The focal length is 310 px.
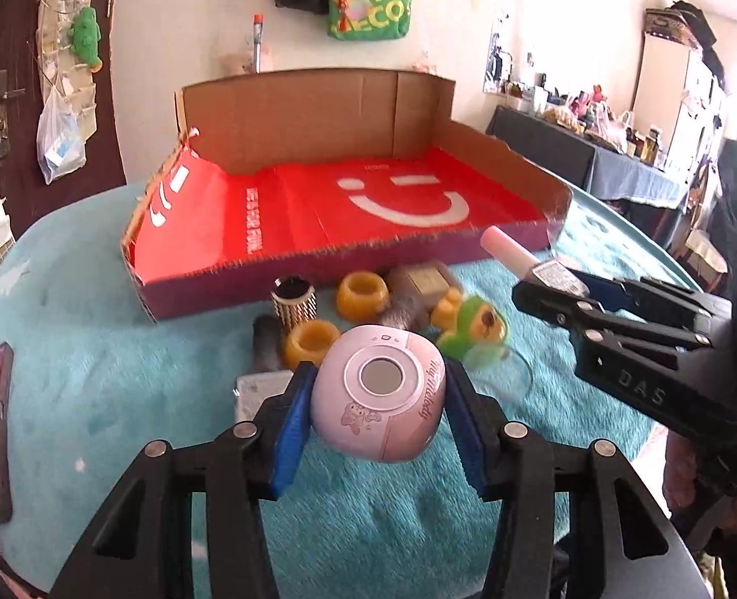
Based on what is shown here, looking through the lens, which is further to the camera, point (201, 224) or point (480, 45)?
point (480, 45)

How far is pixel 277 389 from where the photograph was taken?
14.1 centimetres

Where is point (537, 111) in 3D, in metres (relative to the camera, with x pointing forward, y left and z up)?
(1.200, -0.842, 0.939)

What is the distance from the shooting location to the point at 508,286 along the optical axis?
23.8 cm

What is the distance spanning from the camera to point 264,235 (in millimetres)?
263

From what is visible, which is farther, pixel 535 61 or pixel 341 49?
pixel 535 61

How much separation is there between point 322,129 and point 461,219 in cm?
22.3

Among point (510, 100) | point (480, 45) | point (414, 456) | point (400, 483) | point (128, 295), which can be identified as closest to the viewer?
point (414, 456)

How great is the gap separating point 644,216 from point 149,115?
282.7cm

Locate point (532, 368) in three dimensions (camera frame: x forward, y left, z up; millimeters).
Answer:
(178, -104, -44)

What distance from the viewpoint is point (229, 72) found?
3.007 feet

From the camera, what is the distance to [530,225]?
233mm

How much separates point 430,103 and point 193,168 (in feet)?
1.098

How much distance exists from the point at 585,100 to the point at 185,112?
1.899 metres

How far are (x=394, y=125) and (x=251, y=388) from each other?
1.306 ft

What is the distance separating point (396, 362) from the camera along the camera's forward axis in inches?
4.16

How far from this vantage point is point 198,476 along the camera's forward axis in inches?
2.53

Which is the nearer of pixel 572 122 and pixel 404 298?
pixel 404 298

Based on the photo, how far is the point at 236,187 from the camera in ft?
1.129

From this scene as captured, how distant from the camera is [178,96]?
0.842ft

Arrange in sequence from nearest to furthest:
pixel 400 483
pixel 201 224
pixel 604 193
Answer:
pixel 400 483 → pixel 201 224 → pixel 604 193

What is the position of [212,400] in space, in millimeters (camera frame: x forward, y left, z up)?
(150, 85, -55)
